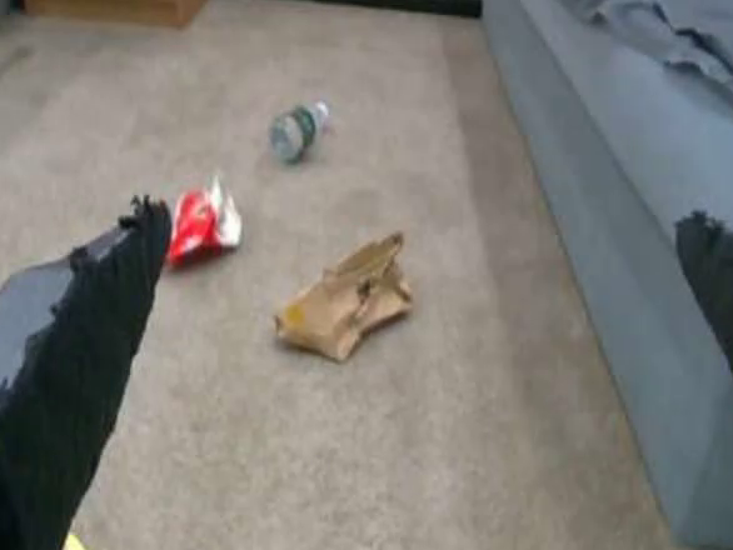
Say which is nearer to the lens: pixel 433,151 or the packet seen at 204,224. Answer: packet seen at 204,224
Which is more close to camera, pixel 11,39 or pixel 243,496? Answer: pixel 243,496
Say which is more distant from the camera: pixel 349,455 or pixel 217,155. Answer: pixel 217,155
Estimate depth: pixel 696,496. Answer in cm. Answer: 55.3
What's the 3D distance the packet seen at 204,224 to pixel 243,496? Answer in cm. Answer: 33.3
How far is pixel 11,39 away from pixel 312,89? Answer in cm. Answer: 71.8
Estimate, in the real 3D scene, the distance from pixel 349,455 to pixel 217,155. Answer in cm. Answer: 58.5
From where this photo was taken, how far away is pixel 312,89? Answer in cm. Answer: 132.6
